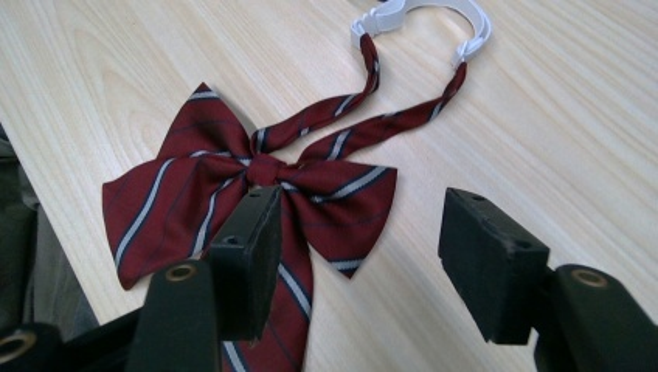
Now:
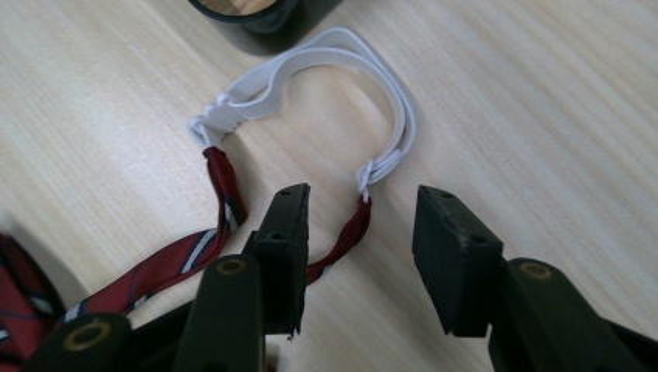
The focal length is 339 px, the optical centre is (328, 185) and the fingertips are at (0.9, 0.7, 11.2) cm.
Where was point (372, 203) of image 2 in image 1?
[467, 65]
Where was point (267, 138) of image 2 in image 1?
[392, 44]
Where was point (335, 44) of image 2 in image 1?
out of view
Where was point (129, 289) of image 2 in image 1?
[297, 124]
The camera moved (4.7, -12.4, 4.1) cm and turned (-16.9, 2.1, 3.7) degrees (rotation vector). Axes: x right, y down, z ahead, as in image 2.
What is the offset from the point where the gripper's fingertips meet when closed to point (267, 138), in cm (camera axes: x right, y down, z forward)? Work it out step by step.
Match in image 1: (392, 44)
Lens distortion: small
Without the rotation = (392, 44) rotated by (16.9, -2.1, -3.7) degrees = (376, -97)
Parallax in y = -97 - 138 = -235 px
Pixels from centre = -97 - 185 = -282 px
Depth = (focal length · move down - pixels from centre · move ahead) / parallax = (339 · (-12.4) - (-282) · 4.1) / (-235) = (-4203.6 - (-1156.2)) / (-235) = -3047.4 / (-235) = 13.0 cm
Right of the camera = (x - centre x) · depth / focal length = (267 - 328) · 13.0 / 339 = -2.3 cm
Down from the camera = (y - centre y) · depth / focal length = (138 - 185) · 13.0 / 339 = -1.8 cm
From the fingertips = (right, down, depth) - fingertips = (-2.3, -1.8, 13.0) - (0.9, 0.7, 11.2) = (-3.2, -2.5, 1.8) cm
Is that point where the fingertips would close? no
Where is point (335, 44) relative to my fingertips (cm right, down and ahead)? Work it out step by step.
Match in image 1: out of view, so can't triangulate
Depth ≈ 12.6 cm
Right of the camera = (x - centre x) · depth / focal length = (335 - 328) · 12.6 / 339 = 0.3 cm
Down from the camera = (y - centre y) · depth / focal length = (44 - 185) · 12.6 / 339 = -5.2 cm
From the fingertips = (right, down, depth) - fingertips = (0.3, -5.2, 12.6) - (0.9, 0.7, 11.2) = (-0.6, -5.9, 1.4) cm
Is that point where the fingertips would close? no
